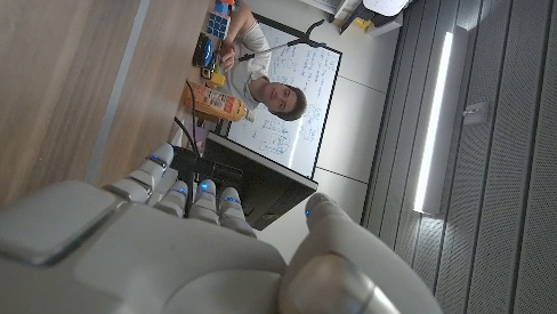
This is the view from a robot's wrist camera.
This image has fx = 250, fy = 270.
- In the actual world, point <255, 147> is how far from point <142, 23>, in feet? No need to be exact. Answer in a sentence.
- Point <255, 147> and point <142, 23> are 6ft apart.
- What is the depth value of point <255, 147>, in feet? No need to be exact. Answer in a sentence.
- The range from the camera to point <255, 147> is 6ft.
- From where the camera is, is point <142, 23> the more distant one compared to point <478, 107>?
- No.
